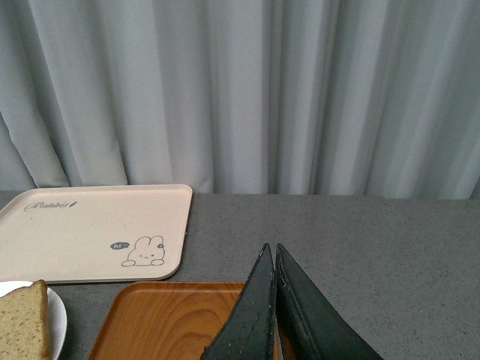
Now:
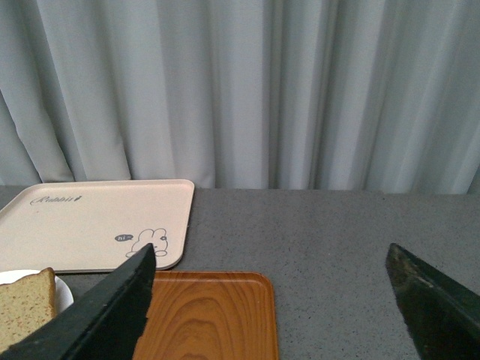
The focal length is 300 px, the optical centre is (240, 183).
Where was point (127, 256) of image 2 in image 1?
[123, 265]
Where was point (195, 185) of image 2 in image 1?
[193, 190]
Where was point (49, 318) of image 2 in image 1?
[40, 334]
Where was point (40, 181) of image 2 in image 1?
[35, 186]
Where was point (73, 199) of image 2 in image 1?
[68, 205]
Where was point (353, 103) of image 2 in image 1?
[354, 107]
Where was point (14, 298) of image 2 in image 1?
[4, 313]
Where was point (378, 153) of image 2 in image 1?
[379, 157]
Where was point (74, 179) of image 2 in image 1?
[69, 184]
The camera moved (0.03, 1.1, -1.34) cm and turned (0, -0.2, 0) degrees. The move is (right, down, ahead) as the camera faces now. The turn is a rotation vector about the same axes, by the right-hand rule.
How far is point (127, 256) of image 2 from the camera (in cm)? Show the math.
In image 1: (123, 265)
Lens distortion: small
Without the rotation = (123, 265) rotated by (0, 0.2, 0) degrees = (124, 265)
Shift in y = 265 − 256 = 9 px, too small to triangulate
Estimated depth ≈ 49.6 cm
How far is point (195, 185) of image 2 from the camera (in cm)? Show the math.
In image 1: (193, 190)
Lens distortion: small
Without the rotation = (193, 190) rotated by (0, 0.2, 0) degrees = (194, 190)
Shift in y = 190 − 185 = 5 px, too small to triangulate
Estimated depth ≈ 69.6 cm
